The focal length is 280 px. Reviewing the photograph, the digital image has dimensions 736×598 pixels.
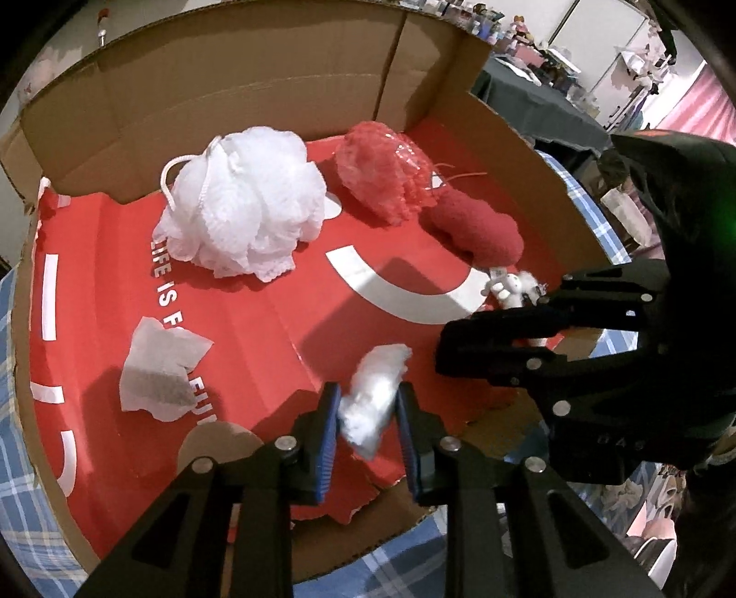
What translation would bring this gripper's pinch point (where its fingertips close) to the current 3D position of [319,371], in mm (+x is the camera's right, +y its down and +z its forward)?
(-26, -7, 16)

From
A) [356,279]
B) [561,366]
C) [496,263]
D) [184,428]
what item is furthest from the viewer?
[496,263]

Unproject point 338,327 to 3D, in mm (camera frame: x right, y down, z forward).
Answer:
(-17, 5, 158)

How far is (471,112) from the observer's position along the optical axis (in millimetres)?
194

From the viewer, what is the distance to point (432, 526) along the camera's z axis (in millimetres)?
129

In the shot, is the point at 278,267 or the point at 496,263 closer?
the point at 278,267

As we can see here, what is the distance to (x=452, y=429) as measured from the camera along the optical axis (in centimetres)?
14.7

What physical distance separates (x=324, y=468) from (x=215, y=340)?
10.0 cm

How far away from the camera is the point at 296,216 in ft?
0.422

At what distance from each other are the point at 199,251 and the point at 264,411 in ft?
0.285

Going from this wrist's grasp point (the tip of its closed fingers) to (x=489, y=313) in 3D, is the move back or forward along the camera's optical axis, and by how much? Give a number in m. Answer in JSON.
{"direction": "forward", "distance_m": 0.020}

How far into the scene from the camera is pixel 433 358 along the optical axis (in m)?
0.165

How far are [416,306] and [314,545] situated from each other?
0.477 ft

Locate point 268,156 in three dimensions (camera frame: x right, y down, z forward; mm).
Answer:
(-48, -79, 113)

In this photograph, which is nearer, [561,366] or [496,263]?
[561,366]

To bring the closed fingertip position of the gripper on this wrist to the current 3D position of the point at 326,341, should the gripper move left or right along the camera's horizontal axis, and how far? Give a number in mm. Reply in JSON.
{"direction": "left", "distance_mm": 23}

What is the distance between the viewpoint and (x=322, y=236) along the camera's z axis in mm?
177

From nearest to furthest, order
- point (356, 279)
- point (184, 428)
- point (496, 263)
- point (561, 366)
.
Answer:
point (561, 366) < point (184, 428) < point (356, 279) < point (496, 263)

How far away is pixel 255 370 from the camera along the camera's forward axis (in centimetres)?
13.8

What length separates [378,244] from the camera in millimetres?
186

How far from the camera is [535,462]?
0.209 feet

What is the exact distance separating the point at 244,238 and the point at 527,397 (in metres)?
0.176

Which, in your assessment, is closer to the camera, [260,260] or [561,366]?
[561,366]

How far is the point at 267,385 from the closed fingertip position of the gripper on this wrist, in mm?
53

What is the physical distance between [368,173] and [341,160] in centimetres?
2.4

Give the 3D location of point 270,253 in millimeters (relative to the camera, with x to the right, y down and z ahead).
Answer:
(-50, -34, 136)

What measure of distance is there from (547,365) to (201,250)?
0.541 ft
